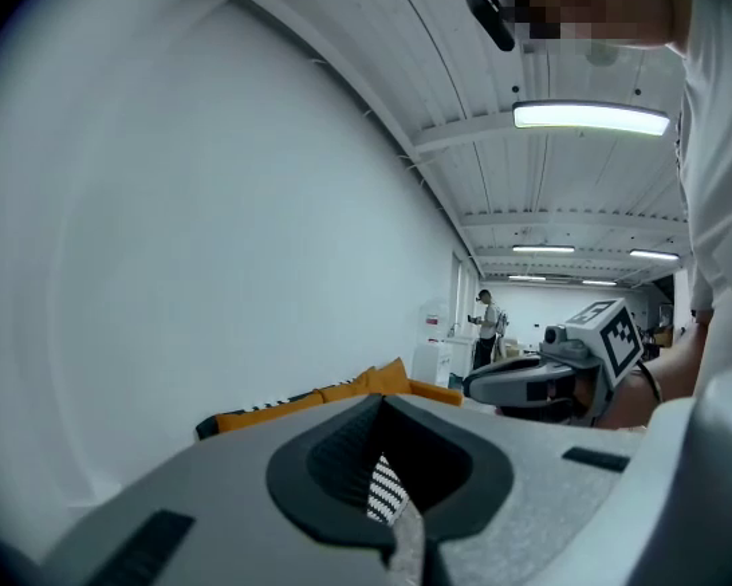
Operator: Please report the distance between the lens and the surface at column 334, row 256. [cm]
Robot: 139.8 cm
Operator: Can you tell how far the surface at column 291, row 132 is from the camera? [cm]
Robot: 109.5 cm
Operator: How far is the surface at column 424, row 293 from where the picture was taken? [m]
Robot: 2.552 m
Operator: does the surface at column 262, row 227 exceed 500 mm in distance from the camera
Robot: Yes
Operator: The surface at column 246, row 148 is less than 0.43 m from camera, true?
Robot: No
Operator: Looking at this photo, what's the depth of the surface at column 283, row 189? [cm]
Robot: 109.1 cm
